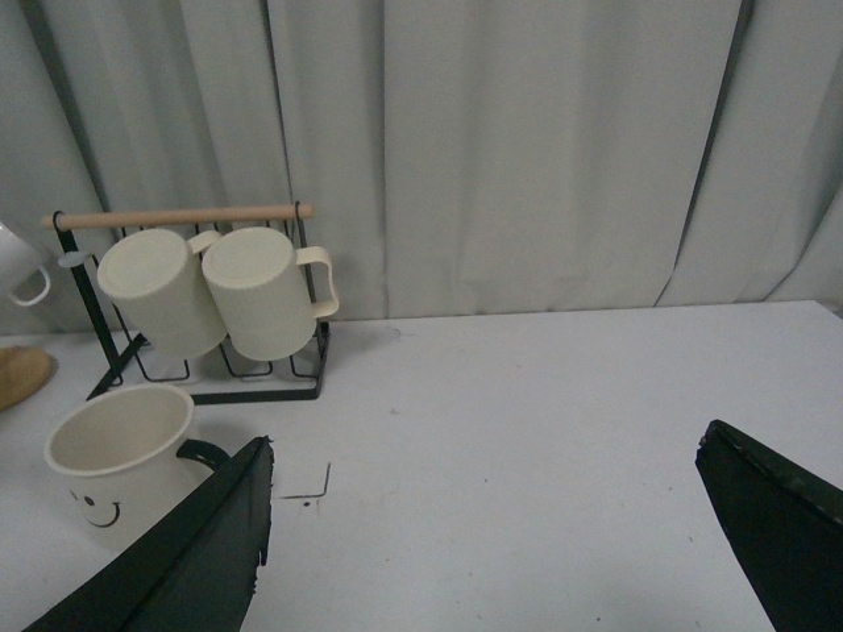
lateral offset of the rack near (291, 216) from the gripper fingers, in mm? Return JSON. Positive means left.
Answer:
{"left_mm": 129}
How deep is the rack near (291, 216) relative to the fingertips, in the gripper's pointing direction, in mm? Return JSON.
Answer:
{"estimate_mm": 388}
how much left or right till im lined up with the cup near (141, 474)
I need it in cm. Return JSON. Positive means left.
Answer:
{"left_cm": 18.6}
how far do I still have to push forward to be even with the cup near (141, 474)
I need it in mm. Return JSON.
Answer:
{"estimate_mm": 161}
